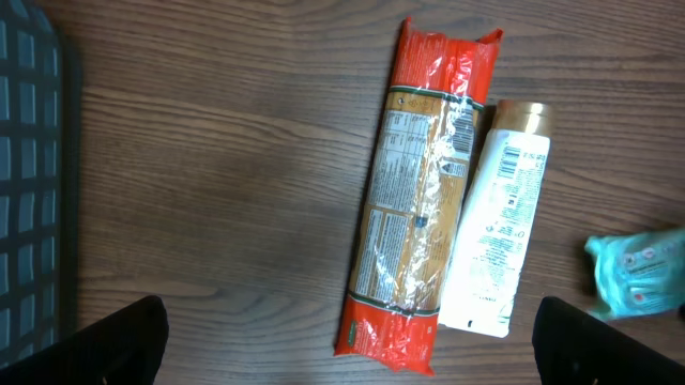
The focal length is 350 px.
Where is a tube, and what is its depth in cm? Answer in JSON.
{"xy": [498, 213], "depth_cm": 29.6}
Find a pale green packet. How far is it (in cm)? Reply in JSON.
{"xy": [640, 258], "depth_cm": 31.8}
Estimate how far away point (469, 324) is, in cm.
32.5
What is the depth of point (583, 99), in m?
0.32
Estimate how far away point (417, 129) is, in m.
0.28
